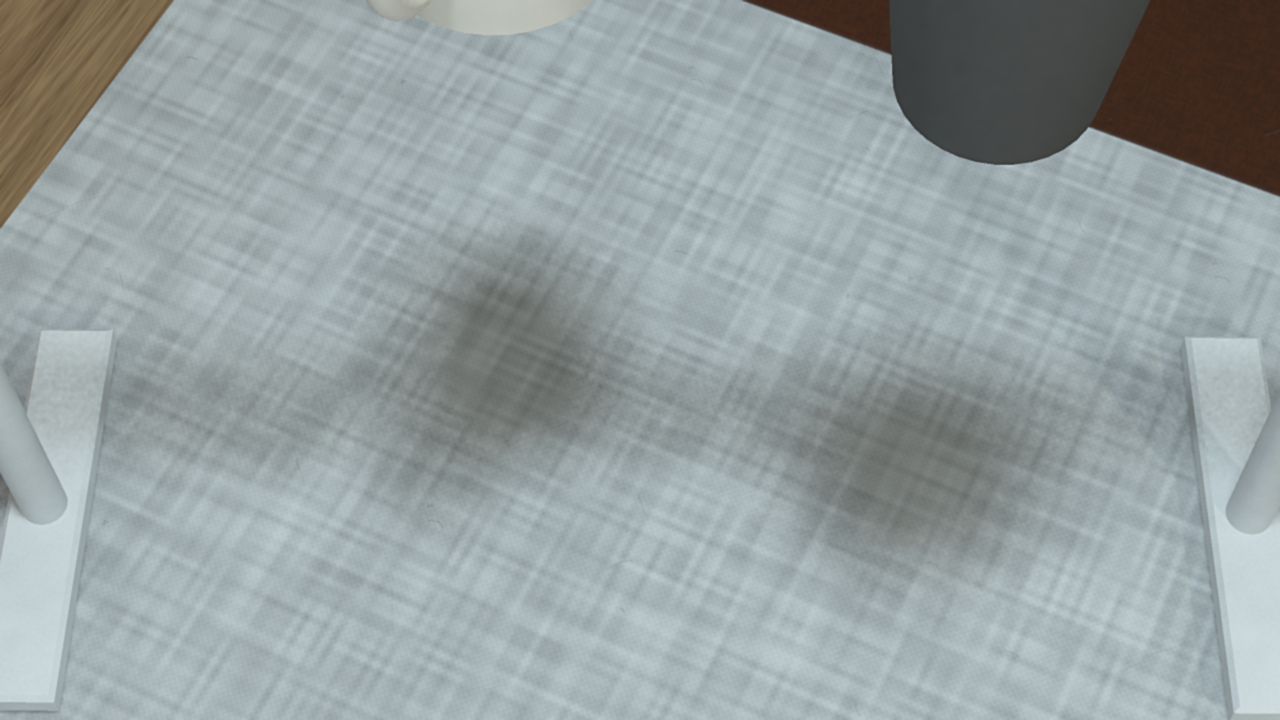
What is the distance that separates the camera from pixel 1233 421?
87.2 cm

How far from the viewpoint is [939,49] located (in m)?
0.550

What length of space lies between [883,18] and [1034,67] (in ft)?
4.789

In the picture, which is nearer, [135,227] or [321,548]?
[321,548]

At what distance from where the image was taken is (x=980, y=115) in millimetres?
566

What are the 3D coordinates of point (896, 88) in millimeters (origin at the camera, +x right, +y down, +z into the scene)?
(68, -72, 592)

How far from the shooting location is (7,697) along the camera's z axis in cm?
81.8

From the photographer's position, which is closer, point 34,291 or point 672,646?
point 672,646

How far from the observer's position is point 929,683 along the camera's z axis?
0.830 m

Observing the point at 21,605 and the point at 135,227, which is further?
the point at 135,227

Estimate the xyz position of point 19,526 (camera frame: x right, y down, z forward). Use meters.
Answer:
(-0.236, 0.063, 0.853)

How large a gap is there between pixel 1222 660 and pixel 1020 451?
4.41 inches

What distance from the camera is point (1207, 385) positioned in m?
0.880

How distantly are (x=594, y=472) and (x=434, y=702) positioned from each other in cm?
11.2

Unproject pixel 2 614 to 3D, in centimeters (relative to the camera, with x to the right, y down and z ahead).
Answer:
(-23.7, 9.5, 83.5)

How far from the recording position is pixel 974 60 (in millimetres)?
545

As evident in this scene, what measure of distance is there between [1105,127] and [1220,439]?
1.087 metres

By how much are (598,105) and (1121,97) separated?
1062mm

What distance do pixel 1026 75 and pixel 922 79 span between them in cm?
3.2

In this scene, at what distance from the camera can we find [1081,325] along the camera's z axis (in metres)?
0.909

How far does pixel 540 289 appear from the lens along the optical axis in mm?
920
